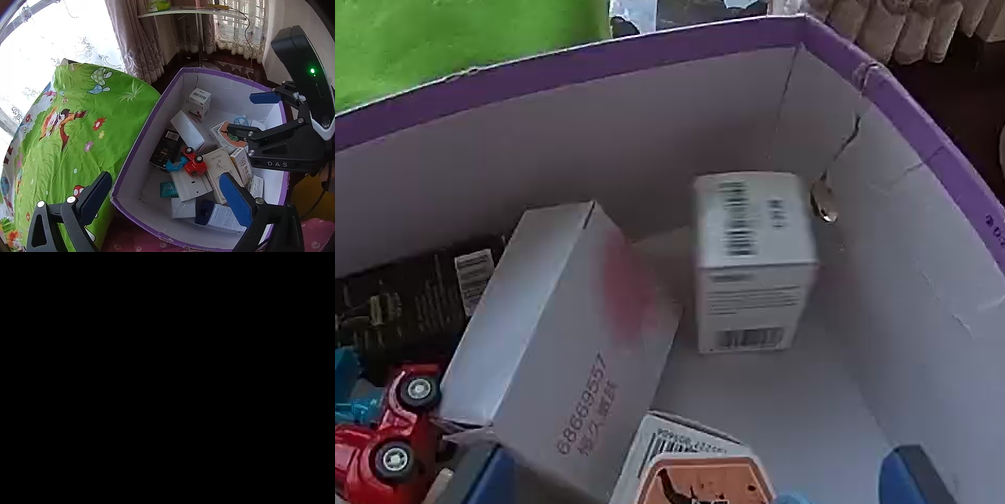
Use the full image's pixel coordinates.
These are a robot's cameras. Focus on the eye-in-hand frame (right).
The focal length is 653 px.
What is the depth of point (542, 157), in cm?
22.8
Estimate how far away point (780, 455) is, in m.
0.254
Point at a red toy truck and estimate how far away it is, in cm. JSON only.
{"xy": [381, 458], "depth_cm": 17.1}
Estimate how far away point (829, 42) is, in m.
0.216
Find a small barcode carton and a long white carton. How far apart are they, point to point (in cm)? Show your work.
Small barcode carton: pixel (755, 267), depth ≈ 21.3 cm
Long white carton: pixel (572, 351), depth ≈ 20.8 cm
Gap in the image plane ≈ 6.5 cm
Depth gap = 21.3 - 20.8 = 0.5 cm
Distance = √(gap in the image plane² + depth gap²) = √(6.5² + 0.5²) = 6.5 cm
